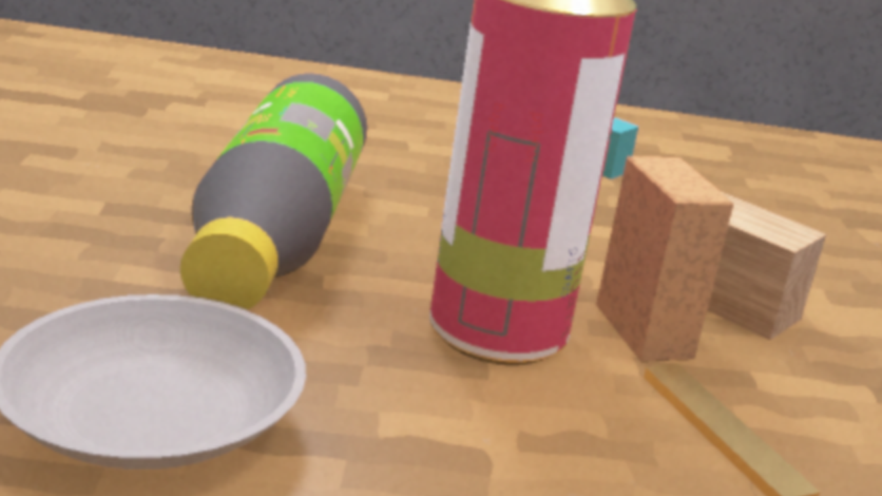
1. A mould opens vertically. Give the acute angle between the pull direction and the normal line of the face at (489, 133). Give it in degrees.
90
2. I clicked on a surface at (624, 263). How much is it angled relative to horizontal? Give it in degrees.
90
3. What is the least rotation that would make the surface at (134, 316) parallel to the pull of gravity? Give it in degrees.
37
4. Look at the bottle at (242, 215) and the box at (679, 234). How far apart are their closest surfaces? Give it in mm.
109
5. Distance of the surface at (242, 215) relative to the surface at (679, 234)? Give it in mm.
153
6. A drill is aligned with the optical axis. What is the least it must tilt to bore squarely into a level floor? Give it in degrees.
65
